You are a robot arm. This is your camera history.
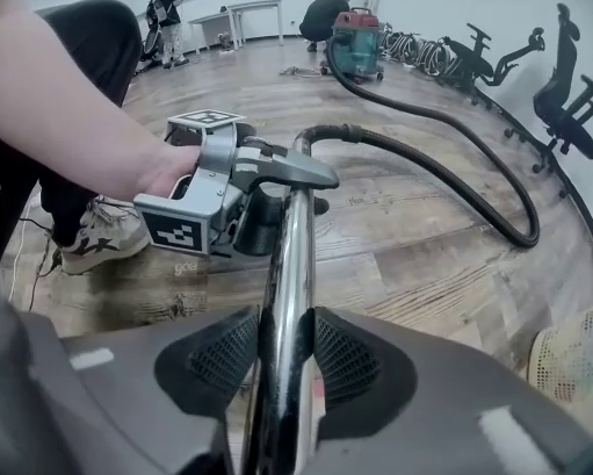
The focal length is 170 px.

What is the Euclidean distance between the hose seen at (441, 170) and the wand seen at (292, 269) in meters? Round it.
0.49 m
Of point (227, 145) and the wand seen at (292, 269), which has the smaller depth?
the wand seen at (292, 269)
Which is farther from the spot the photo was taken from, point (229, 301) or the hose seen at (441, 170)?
the hose seen at (441, 170)
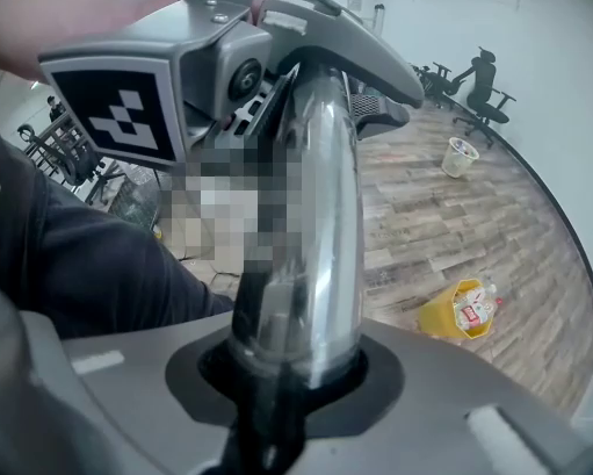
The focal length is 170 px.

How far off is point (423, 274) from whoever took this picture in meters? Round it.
0.84 m
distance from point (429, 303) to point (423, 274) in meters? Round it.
0.20 m
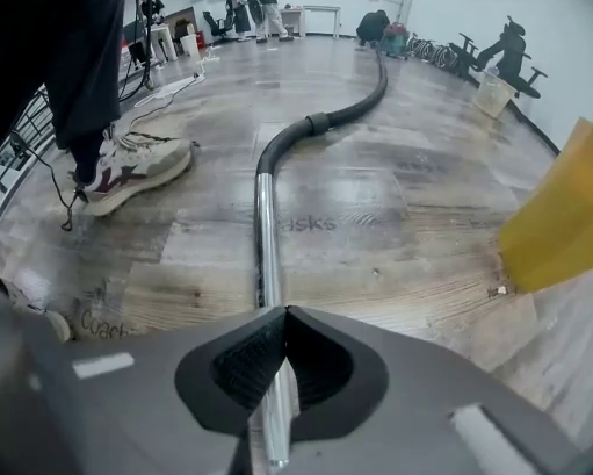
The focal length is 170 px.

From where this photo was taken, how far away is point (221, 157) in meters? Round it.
0.32 m
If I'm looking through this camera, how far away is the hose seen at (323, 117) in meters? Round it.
0.34 m
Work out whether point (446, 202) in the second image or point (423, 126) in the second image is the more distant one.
point (423, 126) in the second image
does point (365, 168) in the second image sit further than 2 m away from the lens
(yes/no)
no
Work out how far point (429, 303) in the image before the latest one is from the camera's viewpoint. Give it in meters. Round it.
0.68 m
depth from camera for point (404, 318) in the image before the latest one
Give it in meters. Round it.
0.75 m
